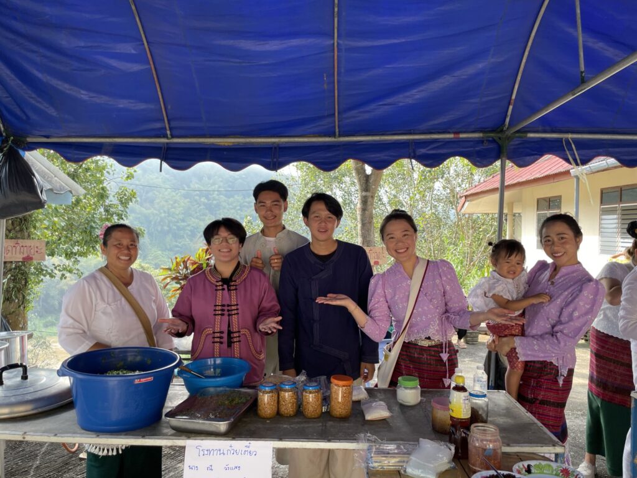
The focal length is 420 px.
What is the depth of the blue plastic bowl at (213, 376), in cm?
193.4
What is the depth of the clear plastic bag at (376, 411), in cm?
177.2
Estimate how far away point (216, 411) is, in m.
1.587
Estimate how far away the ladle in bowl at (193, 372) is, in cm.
181.7
